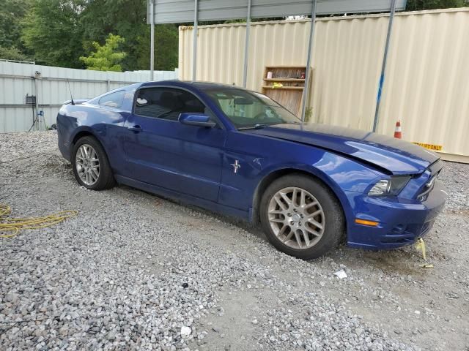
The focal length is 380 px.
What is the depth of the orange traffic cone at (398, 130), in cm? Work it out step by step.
Edges: (399, 120), (397, 138)
Actual size ≈ 29.6 cm
Size in pixels = √((399 - 397)² + (138 - 120)²) = 18 px
Depth = focal length × actual size / size in pixels = 380 × 29.6 / 18 = 624.9 cm
